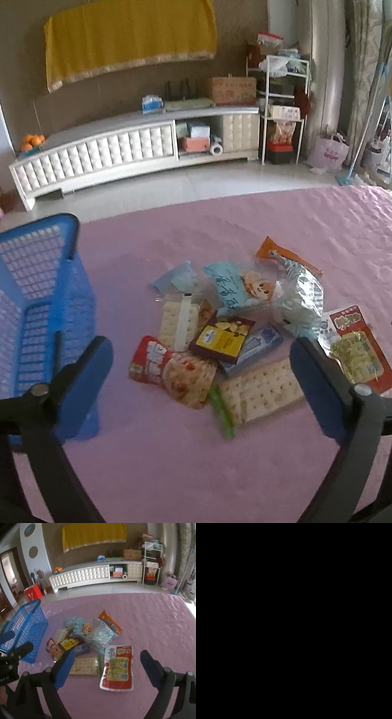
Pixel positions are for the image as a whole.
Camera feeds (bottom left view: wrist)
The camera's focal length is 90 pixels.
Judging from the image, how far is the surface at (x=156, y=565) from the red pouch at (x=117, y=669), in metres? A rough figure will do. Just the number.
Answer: 1.69
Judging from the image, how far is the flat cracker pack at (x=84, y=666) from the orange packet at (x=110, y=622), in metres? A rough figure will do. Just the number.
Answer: 0.17
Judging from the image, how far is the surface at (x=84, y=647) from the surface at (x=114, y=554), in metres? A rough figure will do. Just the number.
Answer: 1.83
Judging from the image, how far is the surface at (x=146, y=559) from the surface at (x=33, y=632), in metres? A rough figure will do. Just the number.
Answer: 1.74
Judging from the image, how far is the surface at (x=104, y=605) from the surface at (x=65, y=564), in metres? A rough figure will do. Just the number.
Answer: 1.83
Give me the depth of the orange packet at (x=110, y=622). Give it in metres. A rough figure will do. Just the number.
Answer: 0.32
